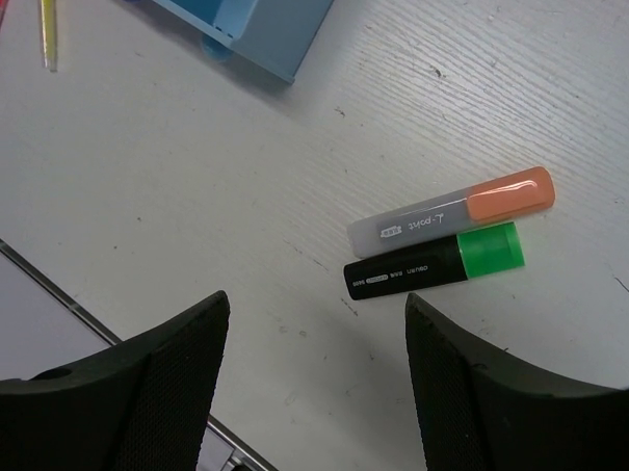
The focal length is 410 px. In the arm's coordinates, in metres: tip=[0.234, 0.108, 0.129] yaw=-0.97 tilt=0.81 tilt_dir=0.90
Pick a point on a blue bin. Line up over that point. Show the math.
Blue bin: at (271, 31)
Where the gripper would land: (375, 263)
Gap right in the image: about -0.049 m
Gap up in the image: about 0.126 m
Image right, in the arm's axes = (cos(yaw), sin(yaw)) = (cos(-0.97), sin(-0.97)) = (0.565, -0.825)
Image up, in the arm's axes = (-sin(yaw), cos(yaw)) = (0.825, 0.565)
Move = gap right * image right + gap up * image up = -0.049 * (0.565, -0.825) + 0.126 * (0.825, 0.565) = (0.076, 0.112) m
New position = tip + move = (0.234, 0.108) + (0.076, 0.112) = (0.310, 0.220) m
Length of the move = sqrt(0.076^2 + 0.112^2) = 0.135 m
Lined up already (within 0.02 m)? 0.135 >= 0.02, so no
